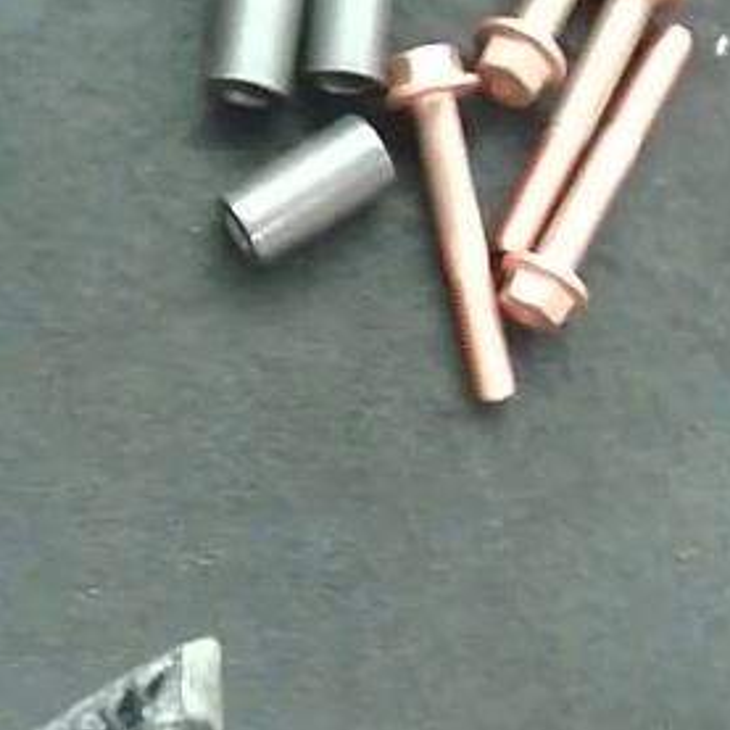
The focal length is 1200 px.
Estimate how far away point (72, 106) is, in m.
0.254
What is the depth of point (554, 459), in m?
0.273
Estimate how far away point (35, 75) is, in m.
0.252
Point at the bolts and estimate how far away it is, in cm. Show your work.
Location: (459, 225)
Opposite edges: (426, 45), (469, 387)
Span in pixels = sqrt((469 - 426)^2 + (387 - 45)^2) = 345 px
Physical span ≈ 7.3 cm
Distance from the camera = focal length * physical span / span in pixels = 1200 * 7.3 / 345 = 25.4 cm
